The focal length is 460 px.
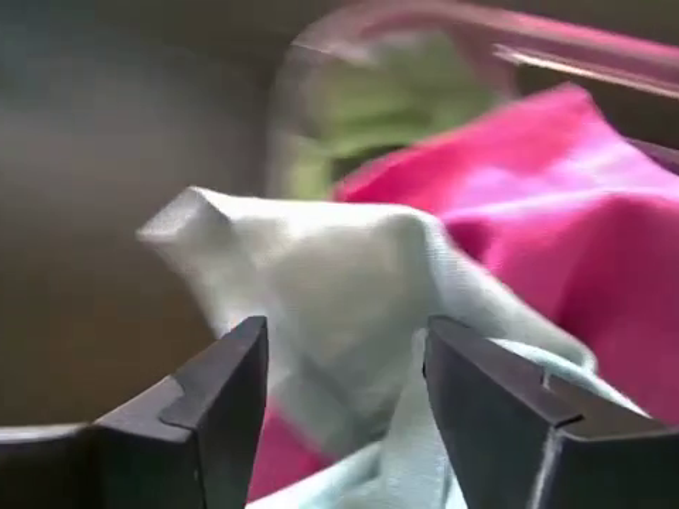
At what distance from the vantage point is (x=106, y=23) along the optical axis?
243mm

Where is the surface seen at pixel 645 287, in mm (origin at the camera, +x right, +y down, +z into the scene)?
(76, 8, 120)

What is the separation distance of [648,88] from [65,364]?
0.309 meters

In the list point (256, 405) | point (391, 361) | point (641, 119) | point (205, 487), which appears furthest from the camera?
point (641, 119)

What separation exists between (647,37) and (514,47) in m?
0.055

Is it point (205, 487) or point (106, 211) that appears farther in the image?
point (106, 211)

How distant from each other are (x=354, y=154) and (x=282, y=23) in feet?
0.260

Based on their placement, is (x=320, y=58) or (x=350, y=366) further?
(x=320, y=58)

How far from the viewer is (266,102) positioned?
0.750 feet

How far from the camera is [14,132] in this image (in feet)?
0.807

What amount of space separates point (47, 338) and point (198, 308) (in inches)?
3.51

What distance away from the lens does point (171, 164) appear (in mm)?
233

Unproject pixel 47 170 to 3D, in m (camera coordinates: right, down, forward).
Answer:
(-0.162, -0.047, 0.242)

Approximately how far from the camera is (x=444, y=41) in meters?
0.220

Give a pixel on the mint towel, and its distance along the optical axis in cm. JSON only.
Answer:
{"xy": [343, 306], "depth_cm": 12.5}

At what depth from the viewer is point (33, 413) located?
23.3 centimetres

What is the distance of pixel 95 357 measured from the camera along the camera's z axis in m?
0.231

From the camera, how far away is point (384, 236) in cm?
11.8
